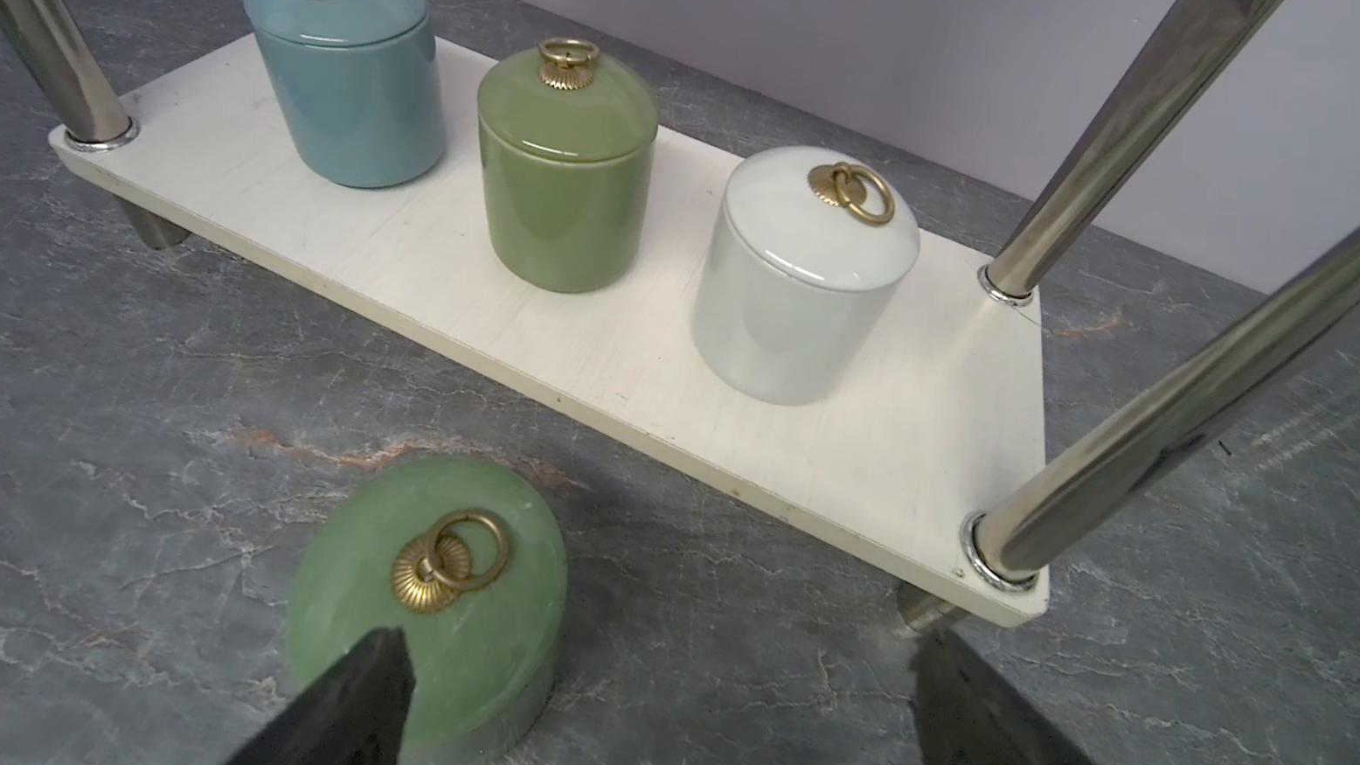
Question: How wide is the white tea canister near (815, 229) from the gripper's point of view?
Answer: 6.9 centimetres.

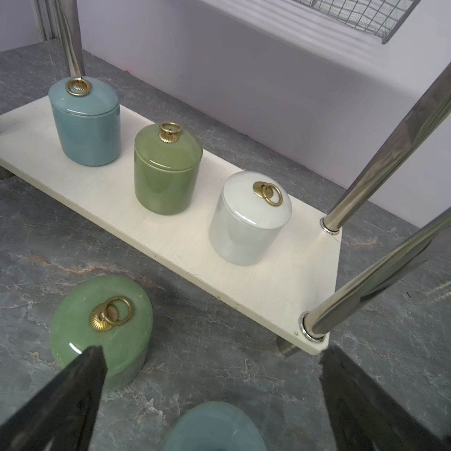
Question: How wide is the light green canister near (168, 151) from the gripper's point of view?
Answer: 7.0 centimetres.

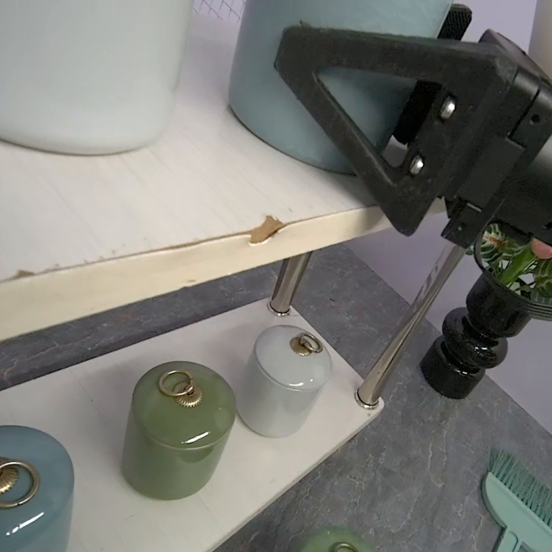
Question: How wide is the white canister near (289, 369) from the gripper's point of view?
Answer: 6.6 centimetres.

